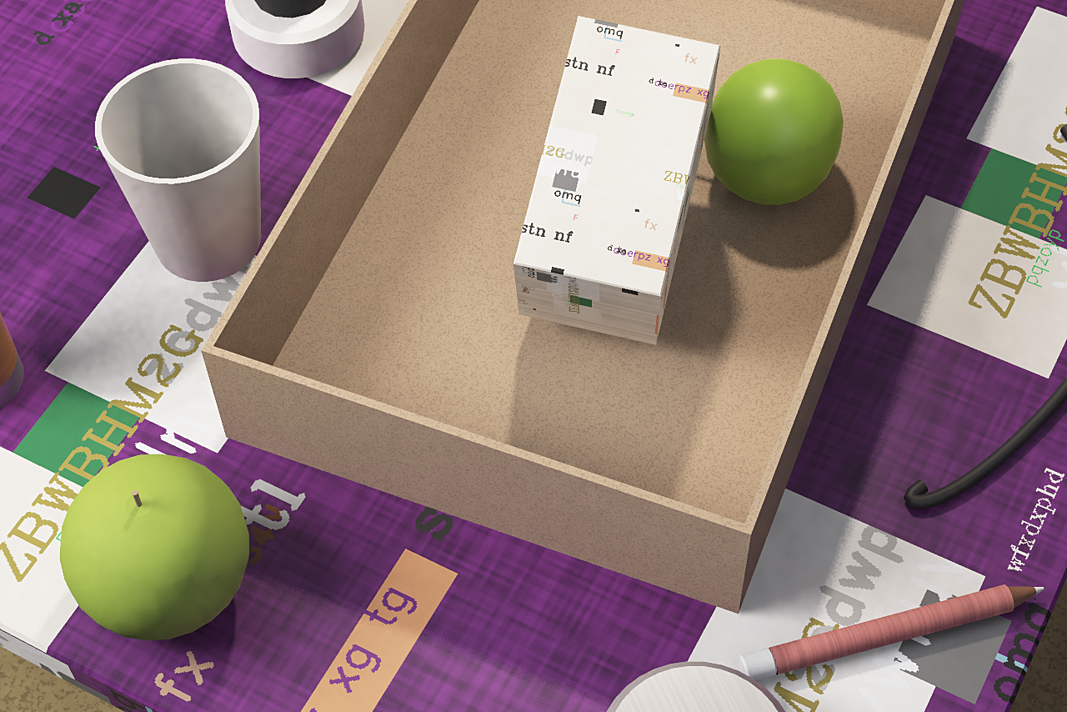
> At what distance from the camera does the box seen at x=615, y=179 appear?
In camera coordinates, the box seen at x=615, y=179 has a depth of 88.3 cm.
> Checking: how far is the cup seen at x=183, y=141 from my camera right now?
From the look of it, the cup seen at x=183, y=141 is 97.8 cm from the camera.
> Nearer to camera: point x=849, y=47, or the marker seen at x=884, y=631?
Between point x=849, y=47 and the marker seen at x=884, y=631, the one that comes first in depth is the marker seen at x=884, y=631.
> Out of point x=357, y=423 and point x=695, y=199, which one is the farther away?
In terms of distance to the camera, between point x=357, y=423 and point x=695, y=199 the larger belongs to point x=695, y=199.
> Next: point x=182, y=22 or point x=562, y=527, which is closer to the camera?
Between point x=182, y=22 and point x=562, y=527, the lens is nearest to point x=562, y=527.
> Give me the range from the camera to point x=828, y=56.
The distance from the camera to point x=828, y=56 is 105.8 cm.
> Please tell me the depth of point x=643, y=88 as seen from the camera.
The z-distance from the camera to point x=643, y=88 is 89.5 cm.
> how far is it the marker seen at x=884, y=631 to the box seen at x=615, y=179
In the real scene, the marker seen at x=884, y=631 and the box seen at x=615, y=179 are separated by 23.6 cm, point to point.
